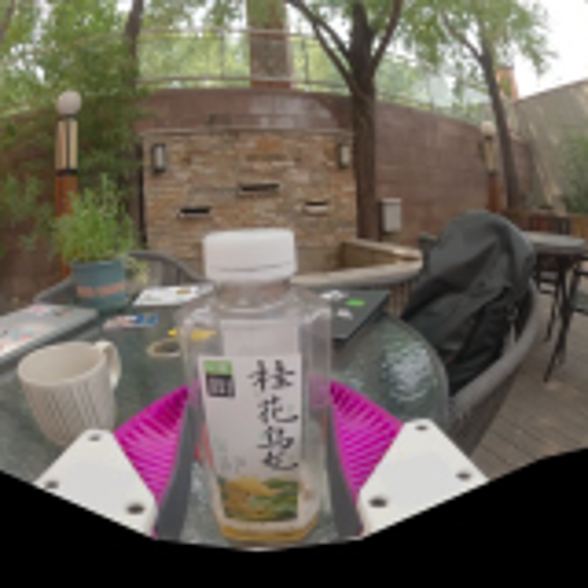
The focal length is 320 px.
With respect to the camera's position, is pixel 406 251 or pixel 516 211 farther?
pixel 516 211

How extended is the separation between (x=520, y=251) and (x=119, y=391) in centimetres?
68.8

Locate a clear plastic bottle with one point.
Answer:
[259,395]

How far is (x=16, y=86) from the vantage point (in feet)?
5.500

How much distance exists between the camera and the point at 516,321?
0.497 meters

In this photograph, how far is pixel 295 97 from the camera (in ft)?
10.758

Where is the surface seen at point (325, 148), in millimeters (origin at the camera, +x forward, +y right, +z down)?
(3472, 396, -1676)

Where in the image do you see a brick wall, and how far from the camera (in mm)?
(251,174), 3278 mm

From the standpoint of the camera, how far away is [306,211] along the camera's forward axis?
357.3cm

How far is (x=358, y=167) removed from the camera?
141.60 inches

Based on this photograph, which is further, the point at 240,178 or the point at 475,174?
the point at 475,174

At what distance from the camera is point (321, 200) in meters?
3.598

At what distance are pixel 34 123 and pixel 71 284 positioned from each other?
2.494 m

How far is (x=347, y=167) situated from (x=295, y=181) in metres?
0.696

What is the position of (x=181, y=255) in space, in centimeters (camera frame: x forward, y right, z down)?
(324.5, -118.4, -39.8)

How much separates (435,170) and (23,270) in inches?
220.75

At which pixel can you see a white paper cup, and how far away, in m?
(71,387), 0.193 m

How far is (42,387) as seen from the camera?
179mm

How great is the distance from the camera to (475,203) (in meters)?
4.589

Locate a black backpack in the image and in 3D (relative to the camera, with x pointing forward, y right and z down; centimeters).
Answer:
(472, 299), at (55.8, 35.0, 1.9)

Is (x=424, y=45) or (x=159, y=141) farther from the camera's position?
(x=424, y=45)
